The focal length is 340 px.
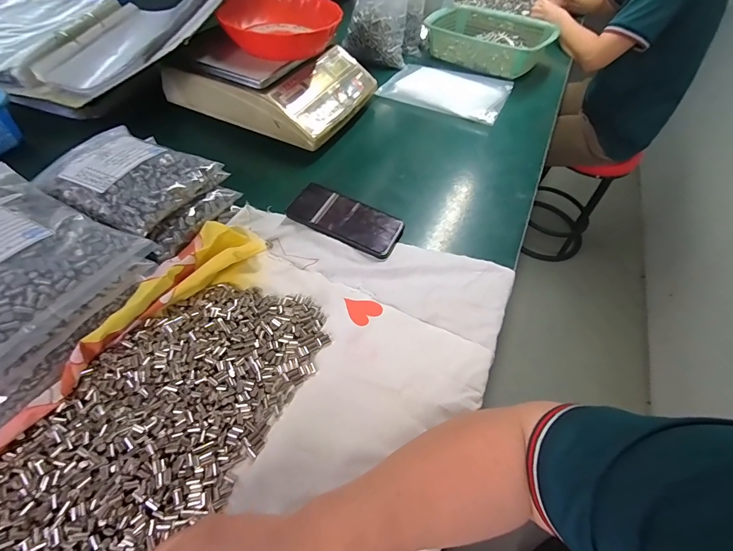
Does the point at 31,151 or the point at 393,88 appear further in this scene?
the point at 393,88

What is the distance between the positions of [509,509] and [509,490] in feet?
0.040

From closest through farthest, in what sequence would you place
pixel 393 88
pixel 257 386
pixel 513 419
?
pixel 513 419
pixel 257 386
pixel 393 88

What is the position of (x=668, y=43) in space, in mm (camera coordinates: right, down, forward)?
(783, -601, 893)

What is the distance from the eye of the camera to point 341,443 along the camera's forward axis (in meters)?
0.323

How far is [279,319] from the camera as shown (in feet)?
1.318

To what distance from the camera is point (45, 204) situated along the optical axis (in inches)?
14.62

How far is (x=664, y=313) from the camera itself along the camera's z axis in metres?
1.230

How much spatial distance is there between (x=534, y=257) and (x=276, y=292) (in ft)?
4.491

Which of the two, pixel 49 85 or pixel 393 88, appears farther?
pixel 393 88

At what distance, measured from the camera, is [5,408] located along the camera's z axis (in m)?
0.303

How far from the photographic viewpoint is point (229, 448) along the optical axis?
0.316 metres

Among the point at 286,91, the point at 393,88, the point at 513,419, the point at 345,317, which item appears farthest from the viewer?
the point at 393,88

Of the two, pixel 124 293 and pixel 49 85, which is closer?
pixel 124 293

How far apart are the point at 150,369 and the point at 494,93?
2.675 feet

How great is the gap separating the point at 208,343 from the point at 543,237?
148.4 centimetres

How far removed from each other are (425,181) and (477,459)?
0.449m

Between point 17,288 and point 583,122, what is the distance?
139.1cm

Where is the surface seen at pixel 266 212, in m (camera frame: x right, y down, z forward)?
(-0.147, -0.093, 0.507)

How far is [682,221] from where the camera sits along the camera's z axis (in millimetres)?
1548

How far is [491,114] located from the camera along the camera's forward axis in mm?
690

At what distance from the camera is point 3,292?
0.285 meters

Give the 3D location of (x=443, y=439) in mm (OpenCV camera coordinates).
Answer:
(60, 128, 269)
